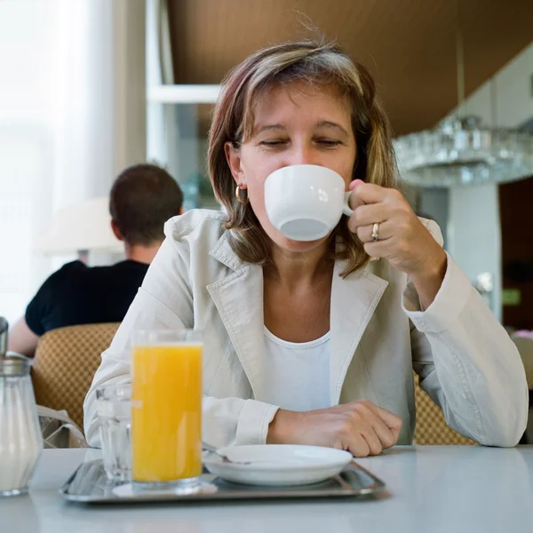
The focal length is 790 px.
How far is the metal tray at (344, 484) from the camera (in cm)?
67.4
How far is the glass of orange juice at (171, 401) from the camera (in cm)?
69.4
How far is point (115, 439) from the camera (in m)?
0.75
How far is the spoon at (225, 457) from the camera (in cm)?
77.6
